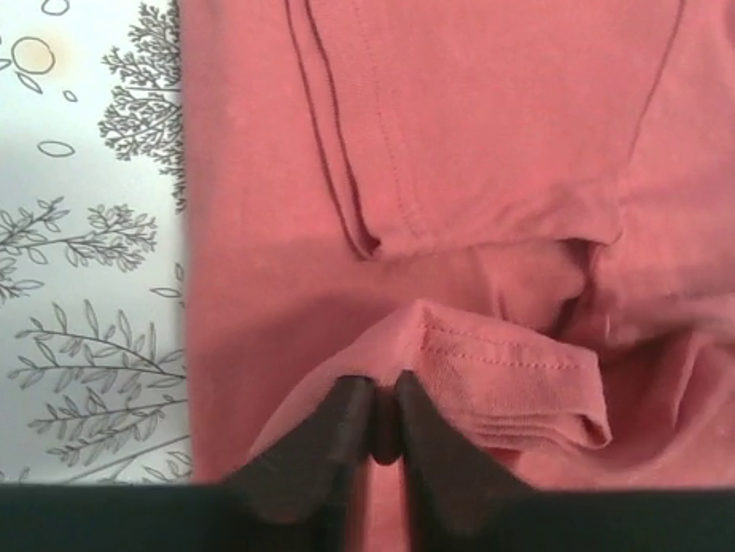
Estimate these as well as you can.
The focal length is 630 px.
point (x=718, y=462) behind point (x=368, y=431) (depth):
101 mm
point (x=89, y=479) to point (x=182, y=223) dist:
75 mm
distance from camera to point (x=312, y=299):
191 mm
